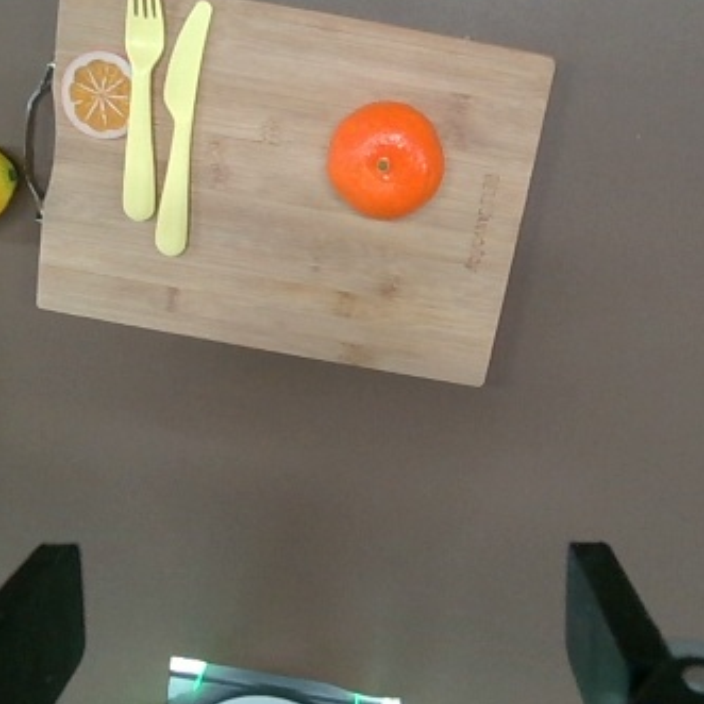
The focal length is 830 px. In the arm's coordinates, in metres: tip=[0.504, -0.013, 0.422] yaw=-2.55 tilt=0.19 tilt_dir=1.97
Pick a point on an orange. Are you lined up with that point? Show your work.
Orange: at (383, 160)
Spot straight below the gripper: (383, 189)
Error right in the picture ≈ 0.000 m
Error up in the picture ≈ 0.017 m
Picture right, in the arm's axes = (cos(yaw), sin(yaw)) = (cos(-2.55), sin(-2.55)) = (-0.830, -0.558)
Picture up, in the arm's axes = (-sin(yaw), cos(yaw)) = (0.558, -0.830)
Move = error right * picture right + error up * picture up = 0.000 * (-0.830, -0.558) + 0.017 * (0.558, -0.830) = (0.009, -0.014) m
New position = tip + move = (0.504, -0.013) + (0.009, -0.014) = (0.513, -0.027) m
Distance to move = sqrt(0.009^2 + (-0.014)^2) = 0.017 m
Lined up (within 0.02 m)? 0.017 < 0.02, so yes
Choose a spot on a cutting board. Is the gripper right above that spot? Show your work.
Cutting board: at (283, 271)
Spot straight below the gripper: (383, 189)
Error right in the picture ≈ -0.073 m
Error up in the picture ≈ -0.069 m
Picture right, in the arm's axes = (cos(yaw), sin(yaw)) = (cos(-2.55), sin(-2.55)) = (-0.830, -0.558)
Picture up, in the arm's axes = (-sin(yaw), cos(yaw)) = (0.558, -0.830)
Move = error right * picture right + error up * picture up = -0.073 * (-0.830, -0.558) + (-0.069) * (0.558, -0.830) = (0.022, 0.098) m
New position = tip + move = (0.504, -0.013) + (0.022, 0.098) = (0.526, 0.085) m
Distance to move = sqrt(0.022^2 + 0.098^2) = 0.100 m
Lined up (within 0.02 m)? 0.100 >= 0.02, so no
